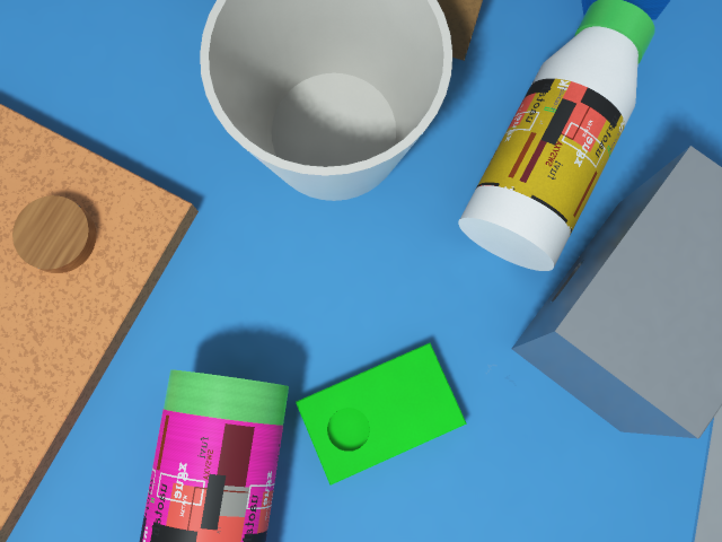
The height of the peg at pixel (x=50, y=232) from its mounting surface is 0.9cm.
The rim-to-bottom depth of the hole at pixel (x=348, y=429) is 0.4cm.
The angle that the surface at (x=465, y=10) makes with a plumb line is 20°.
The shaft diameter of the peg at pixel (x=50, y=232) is 3.1cm.
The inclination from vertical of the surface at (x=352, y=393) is 90°.
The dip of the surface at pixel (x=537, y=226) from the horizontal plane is 17°.
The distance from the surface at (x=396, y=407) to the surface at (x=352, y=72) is 14.8cm.
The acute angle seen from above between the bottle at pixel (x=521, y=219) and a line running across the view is 62°.
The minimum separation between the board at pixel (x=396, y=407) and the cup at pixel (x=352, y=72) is 6.9cm.
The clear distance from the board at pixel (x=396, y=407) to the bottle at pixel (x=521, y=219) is 4.8cm.
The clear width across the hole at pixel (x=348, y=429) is 1.7cm.
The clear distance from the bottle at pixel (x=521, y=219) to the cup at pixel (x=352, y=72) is 3.2cm.
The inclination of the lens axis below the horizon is 80°.
